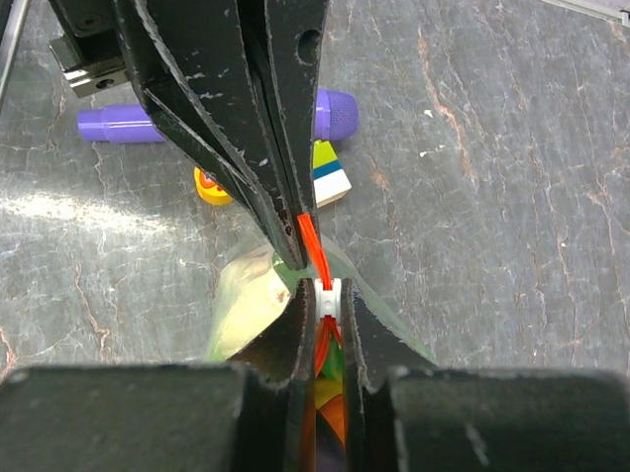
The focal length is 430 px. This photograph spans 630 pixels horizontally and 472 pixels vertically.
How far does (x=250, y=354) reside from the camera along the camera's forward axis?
8.2 cm

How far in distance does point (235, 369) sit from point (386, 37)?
0.481 m

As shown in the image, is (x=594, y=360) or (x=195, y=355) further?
(x=594, y=360)

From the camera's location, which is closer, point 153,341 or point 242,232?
point 153,341

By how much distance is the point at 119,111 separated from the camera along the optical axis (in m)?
0.352

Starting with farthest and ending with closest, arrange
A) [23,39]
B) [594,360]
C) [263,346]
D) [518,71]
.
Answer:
[518,71] → [594,360] → [23,39] → [263,346]

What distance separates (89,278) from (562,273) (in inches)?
17.96

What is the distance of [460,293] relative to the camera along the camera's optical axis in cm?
41.7

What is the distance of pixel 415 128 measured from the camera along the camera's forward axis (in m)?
0.440

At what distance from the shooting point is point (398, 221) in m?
0.417

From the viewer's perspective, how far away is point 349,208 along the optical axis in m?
0.409

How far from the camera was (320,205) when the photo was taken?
0.389 m

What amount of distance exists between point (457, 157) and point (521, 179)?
79mm

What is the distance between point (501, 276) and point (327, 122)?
23.5 centimetres

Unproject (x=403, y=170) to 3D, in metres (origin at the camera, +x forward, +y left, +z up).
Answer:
(0.428, -0.090, 0.066)

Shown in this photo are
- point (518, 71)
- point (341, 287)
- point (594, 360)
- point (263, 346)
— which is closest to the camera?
point (263, 346)

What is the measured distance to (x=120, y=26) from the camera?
0.108 m

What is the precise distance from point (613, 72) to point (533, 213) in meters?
0.232

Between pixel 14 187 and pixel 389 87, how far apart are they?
13.83 inches

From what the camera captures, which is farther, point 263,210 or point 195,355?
point 195,355

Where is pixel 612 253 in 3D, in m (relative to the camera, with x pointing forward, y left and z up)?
(0.462, -0.335, -0.020)

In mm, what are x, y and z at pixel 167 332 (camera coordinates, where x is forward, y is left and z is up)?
(358, 121, -80)

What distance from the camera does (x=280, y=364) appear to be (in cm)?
7.6
